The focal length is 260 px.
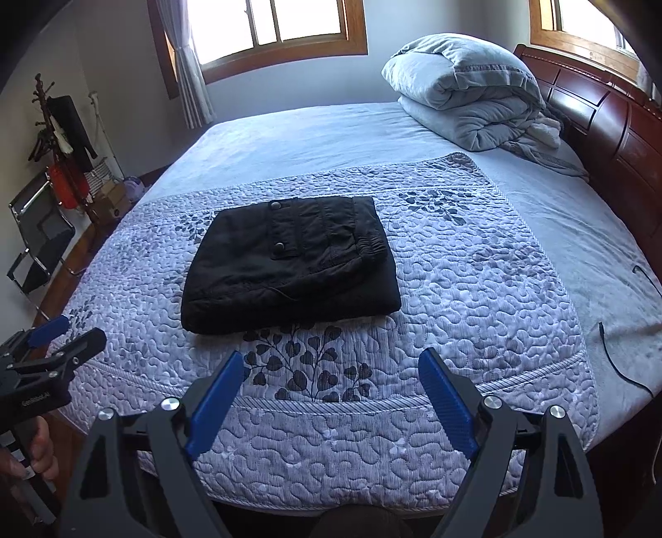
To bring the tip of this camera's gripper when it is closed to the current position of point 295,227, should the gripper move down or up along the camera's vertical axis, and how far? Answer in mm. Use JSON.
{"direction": "up", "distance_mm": 121}

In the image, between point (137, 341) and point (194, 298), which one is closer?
point (194, 298)

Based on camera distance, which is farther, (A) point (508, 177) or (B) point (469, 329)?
(A) point (508, 177)

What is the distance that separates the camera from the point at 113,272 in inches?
20.38

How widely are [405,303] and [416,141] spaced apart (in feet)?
2.458

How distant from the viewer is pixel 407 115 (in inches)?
40.68

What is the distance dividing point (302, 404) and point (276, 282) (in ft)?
0.550

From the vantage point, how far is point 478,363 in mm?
300

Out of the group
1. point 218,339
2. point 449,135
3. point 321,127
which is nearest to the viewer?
point 218,339

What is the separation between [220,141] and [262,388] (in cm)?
126.3

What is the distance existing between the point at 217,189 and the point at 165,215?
0.635 ft

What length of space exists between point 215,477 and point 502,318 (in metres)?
0.475

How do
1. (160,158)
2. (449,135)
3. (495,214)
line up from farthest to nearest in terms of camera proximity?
(160,158) → (449,135) → (495,214)

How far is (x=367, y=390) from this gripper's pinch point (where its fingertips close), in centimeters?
21.2

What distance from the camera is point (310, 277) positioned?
1.084 feet

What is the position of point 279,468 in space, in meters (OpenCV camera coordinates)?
(-0.064, 0.235, 0.252)

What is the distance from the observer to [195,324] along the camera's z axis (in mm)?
334

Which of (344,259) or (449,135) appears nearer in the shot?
(344,259)

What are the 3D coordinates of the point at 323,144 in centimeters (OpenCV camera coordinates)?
(-2.7, -52.9, 87.8)

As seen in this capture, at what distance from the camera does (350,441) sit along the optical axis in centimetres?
26.8

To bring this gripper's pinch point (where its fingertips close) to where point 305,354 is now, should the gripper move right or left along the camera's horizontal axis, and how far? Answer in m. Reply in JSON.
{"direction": "left", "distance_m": 0.036}

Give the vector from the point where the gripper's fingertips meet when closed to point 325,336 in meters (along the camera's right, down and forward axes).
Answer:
(-0.008, 0.042, 0.228)

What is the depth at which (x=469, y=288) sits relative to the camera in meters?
0.372

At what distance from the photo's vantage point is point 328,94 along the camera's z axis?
1616 mm

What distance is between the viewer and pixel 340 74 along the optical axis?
58.60 inches

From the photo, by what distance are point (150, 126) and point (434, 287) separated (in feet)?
8.906

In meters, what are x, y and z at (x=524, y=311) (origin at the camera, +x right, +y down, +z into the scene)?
(0.315, 0.048, 0.324)
